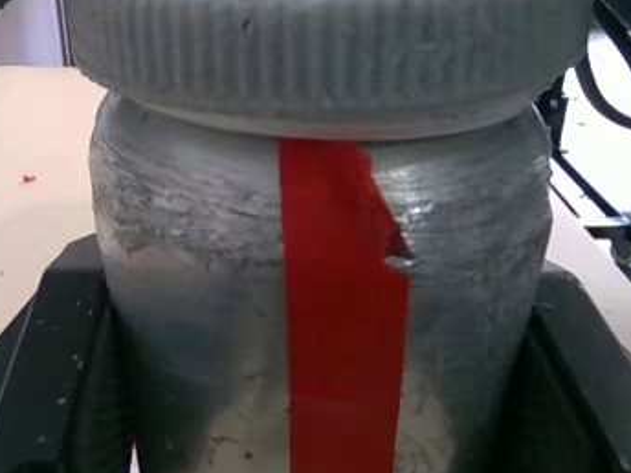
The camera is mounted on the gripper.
What's the z-distance of the spot at pixel (x=525, y=149) from the camera? I need it in cm. Roughly is fine. Just the number.
6
What's the z-distance of the spot at pixel (x=510, y=409) from the camera? I need it in cm. Roughly is fine. Just the number.
8
What's the z-distance of the spot at pixel (x=252, y=169) from the camera? I need it in cm. Roughly is fine. Just the number.
6
What's the z-distance of the spot at pixel (x=512, y=257) from the camera? I need it in cm. Roughly is fine. Just the number.
6
